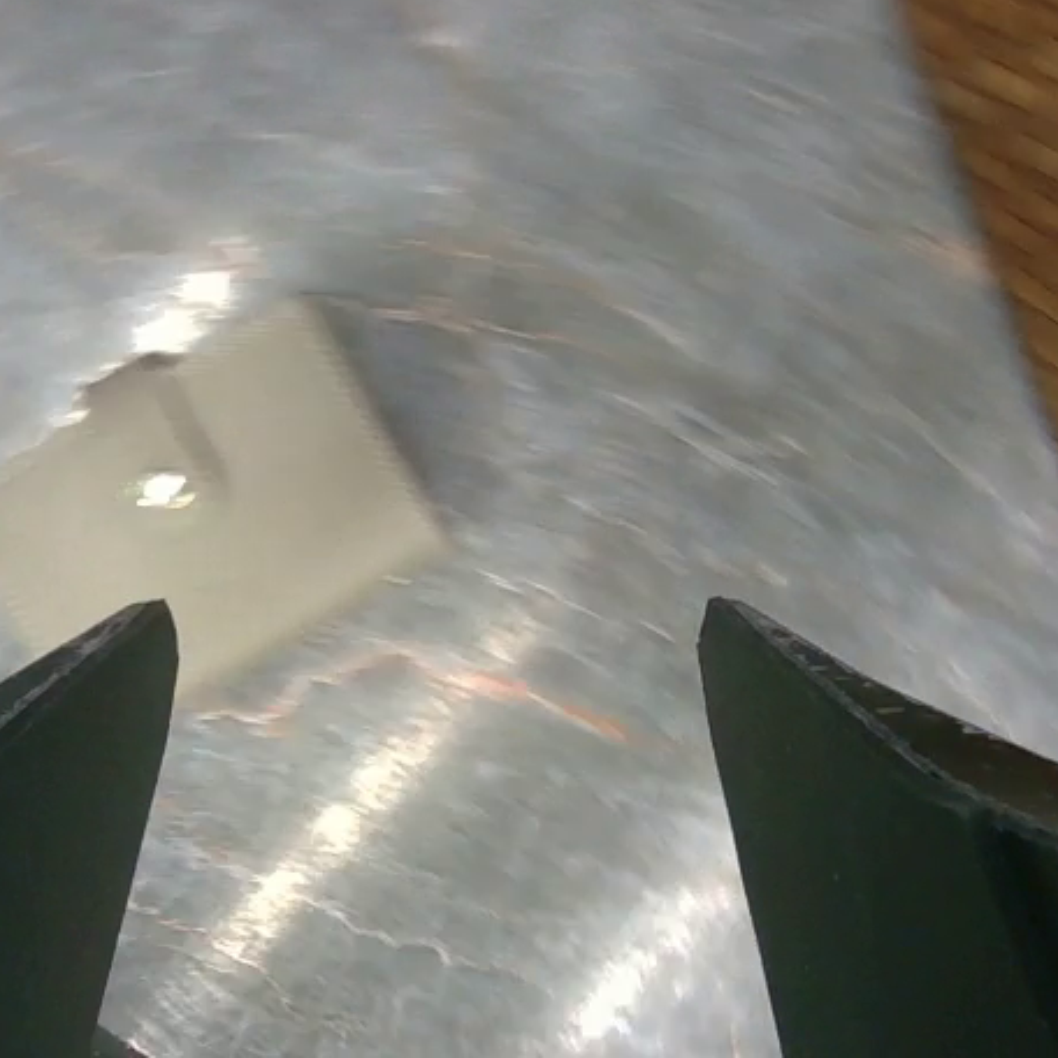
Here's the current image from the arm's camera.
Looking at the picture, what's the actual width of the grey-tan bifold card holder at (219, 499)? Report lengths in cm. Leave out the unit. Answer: 10.3
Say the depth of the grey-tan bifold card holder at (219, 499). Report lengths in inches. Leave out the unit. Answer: 9.8
